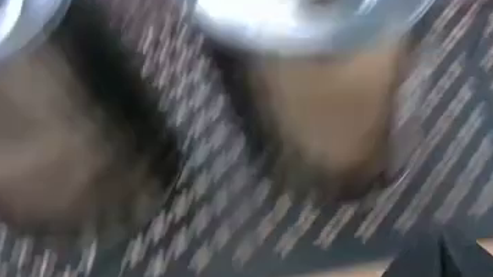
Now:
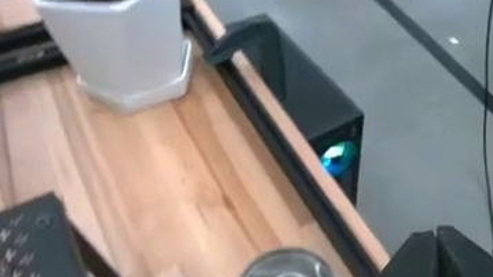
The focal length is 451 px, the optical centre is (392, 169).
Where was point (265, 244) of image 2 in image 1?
out of view
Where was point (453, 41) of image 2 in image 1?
out of view
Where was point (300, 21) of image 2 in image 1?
out of view
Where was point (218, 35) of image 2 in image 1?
out of view
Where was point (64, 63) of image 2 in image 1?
out of view
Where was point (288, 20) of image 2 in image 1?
out of view
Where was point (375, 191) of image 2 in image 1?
out of view
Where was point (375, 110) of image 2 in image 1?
out of view
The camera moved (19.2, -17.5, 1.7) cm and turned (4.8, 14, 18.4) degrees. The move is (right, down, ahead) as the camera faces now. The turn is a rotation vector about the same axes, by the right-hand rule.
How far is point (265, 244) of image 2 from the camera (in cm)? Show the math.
In image 1: out of view, so can't triangulate
Depth by eye ≈ 44.3 cm
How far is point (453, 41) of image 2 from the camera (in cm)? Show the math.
In image 1: out of view, so can't triangulate
Depth by eye ≈ 205.1 cm
